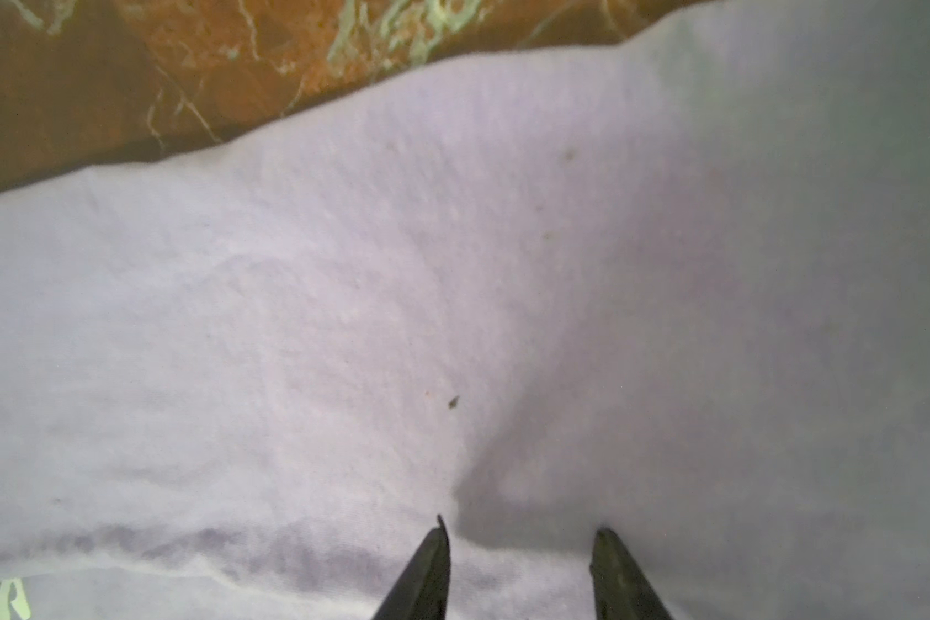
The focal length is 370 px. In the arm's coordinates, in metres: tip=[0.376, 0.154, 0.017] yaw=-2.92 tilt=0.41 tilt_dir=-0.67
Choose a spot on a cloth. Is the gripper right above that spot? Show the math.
Cloth: at (704, 244)
Where the gripper would land: (524, 515)
Error right in the picture ~ 0.043 m
Error up in the picture ~ 0.070 m
Picture right, in the arm's axes = (cos(yaw), sin(yaw)) = (cos(-2.92), sin(-2.92)) = (-0.976, -0.220)
Picture up, in the arm's axes = (-sin(yaw), cos(yaw)) = (0.220, -0.976)
Move = error right * picture right + error up * picture up = 0.043 * (-0.976, -0.220) + 0.070 * (0.220, -0.976) = (-0.027, -0.078) m
Goal = tip + move = (0.376, 0.154) + (-0.027, -0.078) = (0.349, 0.076) m
Length of the move = sqrt((-0.027)**2 + (-0.078)**2) = 0.083 m
Lined up (within 0.02 m)? 0.083 >= 0.02, so no
